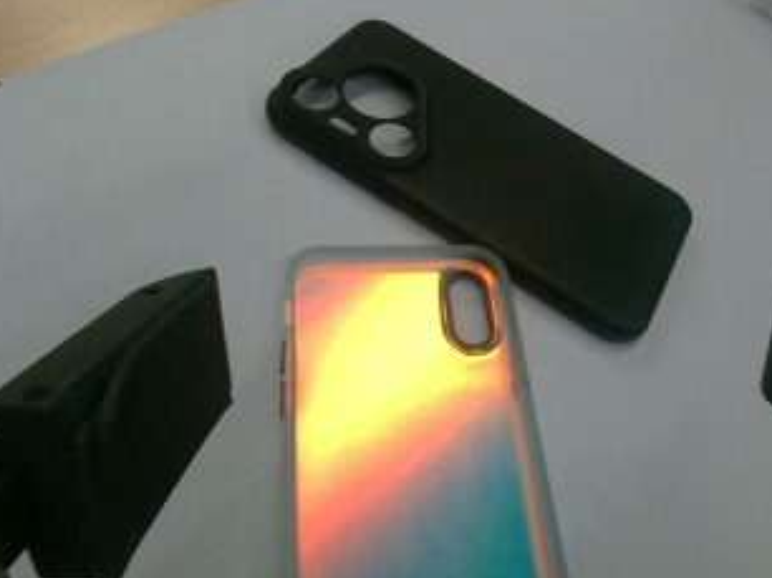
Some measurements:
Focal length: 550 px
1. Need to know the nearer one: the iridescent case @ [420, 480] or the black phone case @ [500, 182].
The iridescent case.
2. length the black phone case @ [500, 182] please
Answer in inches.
Roughly 6.4 in.
